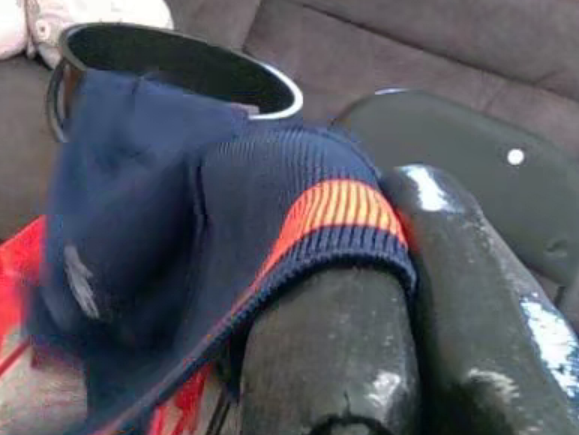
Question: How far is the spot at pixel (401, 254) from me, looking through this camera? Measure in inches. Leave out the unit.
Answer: 2.5

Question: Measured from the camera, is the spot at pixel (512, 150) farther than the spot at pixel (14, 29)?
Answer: nope

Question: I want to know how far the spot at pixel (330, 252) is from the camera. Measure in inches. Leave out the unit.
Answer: 2.4

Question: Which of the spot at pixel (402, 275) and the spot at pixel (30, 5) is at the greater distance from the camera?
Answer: spot at pixel (30, 5)

